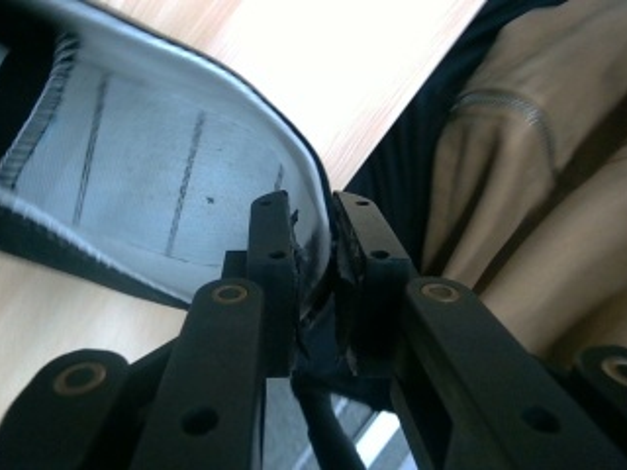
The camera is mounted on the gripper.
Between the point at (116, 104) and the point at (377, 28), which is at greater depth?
The point at (377, 28)
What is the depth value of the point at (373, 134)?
Approximately 194 millimeters
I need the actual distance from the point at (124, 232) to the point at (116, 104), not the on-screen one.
Approximately 49 millimeters
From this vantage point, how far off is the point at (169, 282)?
Approximately 172 millimeters
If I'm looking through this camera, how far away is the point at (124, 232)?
Approximately 163 millimeters
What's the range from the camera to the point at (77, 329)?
Approximately 165 millimeters
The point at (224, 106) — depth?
Approximately 154 millimeters
